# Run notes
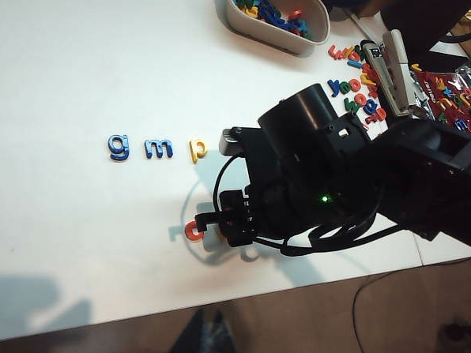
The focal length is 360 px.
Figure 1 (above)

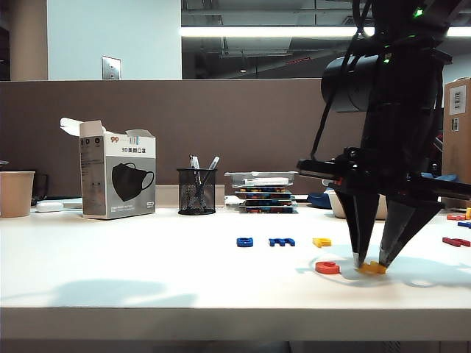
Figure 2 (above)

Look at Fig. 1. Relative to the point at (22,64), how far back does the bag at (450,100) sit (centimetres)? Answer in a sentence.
Compared with the point at (22,64), the bag at (450,100) is farther from the lens by 32.7 centimetres.
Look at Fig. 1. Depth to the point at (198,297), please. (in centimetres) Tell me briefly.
The point at (198,297) sits 41.9 centimetres from the camera.
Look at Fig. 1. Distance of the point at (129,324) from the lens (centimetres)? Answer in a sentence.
In camera coordinates, the point at (129,324) has a depth of 105.0 centimetres.
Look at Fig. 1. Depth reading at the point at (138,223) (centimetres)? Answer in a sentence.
The point at (138,223) has a depth from the camera of 42.2 centimetres.
